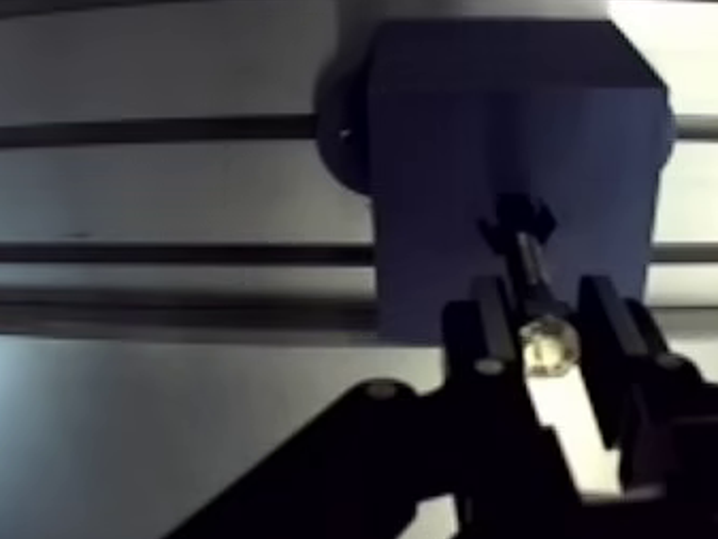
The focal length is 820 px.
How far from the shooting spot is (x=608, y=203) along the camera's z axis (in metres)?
0.204

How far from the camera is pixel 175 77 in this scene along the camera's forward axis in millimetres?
268

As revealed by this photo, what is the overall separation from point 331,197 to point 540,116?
0.355 ft

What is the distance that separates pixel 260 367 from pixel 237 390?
0.016 metres

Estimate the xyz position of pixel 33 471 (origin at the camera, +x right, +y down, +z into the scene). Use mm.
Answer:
(-156, 97, 360)

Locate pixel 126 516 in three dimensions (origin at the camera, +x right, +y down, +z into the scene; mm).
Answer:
(-112, 119, 370)

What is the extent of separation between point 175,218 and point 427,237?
0.120 metres

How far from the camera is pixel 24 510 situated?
1.237 ft

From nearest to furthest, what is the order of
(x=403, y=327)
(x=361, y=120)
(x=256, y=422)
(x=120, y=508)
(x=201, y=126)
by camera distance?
(x=403, y=327)
(x=361, y=120)
(x=201, y=126)
(x=256, y=422)
(x=120, y=508)

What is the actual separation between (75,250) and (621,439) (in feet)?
0.770

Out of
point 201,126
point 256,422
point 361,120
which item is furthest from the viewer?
point 256,422

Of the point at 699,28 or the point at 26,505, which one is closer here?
the point at 699,28

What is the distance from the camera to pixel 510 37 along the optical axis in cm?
22.7

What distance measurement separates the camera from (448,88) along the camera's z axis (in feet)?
0.640

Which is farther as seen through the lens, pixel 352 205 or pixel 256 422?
pixel 256 422

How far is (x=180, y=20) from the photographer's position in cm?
25.7

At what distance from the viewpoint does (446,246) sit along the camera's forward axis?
0.213m

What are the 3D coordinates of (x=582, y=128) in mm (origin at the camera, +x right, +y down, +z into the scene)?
(55, -35, 195)

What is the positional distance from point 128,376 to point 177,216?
7.4 centimetres

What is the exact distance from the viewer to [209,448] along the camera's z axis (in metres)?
0.340

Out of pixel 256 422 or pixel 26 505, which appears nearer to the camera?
pixel 256 422

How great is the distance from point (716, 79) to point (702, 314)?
9.5 centimetres

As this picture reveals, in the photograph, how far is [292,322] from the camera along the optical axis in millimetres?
312
